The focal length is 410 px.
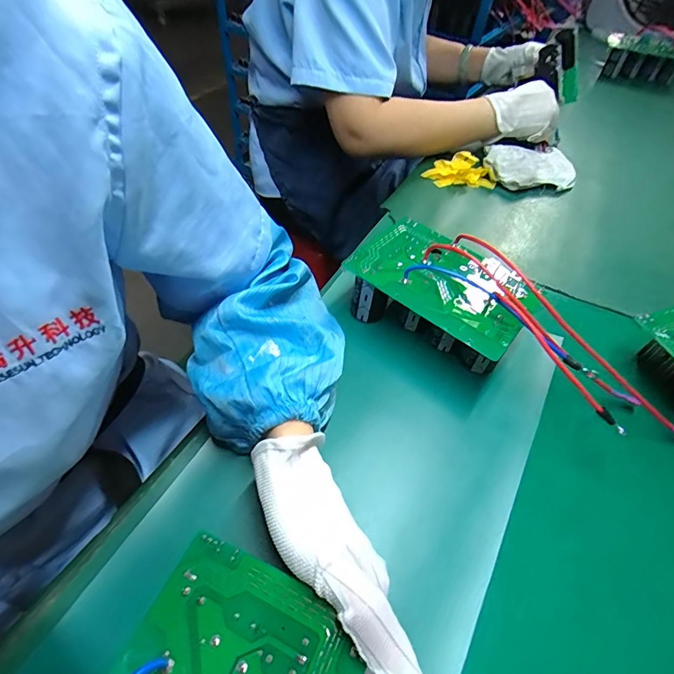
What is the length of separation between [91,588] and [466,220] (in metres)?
0.515

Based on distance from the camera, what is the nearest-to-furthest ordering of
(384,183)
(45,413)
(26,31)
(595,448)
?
(26,31) < (45,413) < (595,448) < (384,183)

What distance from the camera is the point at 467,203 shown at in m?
0.531

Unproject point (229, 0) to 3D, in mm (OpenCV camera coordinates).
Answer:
(-340, -1059, 1280)

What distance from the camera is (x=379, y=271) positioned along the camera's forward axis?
1.209 ft

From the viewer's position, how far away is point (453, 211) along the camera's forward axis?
526 mm

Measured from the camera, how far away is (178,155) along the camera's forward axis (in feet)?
0.722

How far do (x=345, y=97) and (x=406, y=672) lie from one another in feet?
2.007

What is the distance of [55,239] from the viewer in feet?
0.617

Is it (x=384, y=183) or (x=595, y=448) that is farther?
(x=384, y=183)

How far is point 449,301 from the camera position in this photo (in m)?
0.356

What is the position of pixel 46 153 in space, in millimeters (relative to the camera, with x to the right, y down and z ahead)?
(-123, -78, 172)

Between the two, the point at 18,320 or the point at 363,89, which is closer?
the point at 18,320

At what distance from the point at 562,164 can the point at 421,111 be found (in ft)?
0.733

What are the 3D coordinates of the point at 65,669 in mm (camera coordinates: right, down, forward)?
(-151, 185, 226)

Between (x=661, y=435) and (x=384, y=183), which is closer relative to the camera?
(x=661, y=435)

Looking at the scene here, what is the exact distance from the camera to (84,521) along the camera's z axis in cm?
33.7

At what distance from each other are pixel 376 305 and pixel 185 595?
0.293m

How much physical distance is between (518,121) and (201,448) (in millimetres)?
589

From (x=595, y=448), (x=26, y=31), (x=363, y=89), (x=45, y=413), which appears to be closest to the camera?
(x=26, y=31)

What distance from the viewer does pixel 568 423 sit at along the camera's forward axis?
0.355 m

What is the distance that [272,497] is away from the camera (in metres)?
0.220

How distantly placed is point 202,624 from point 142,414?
23.3 centimetres
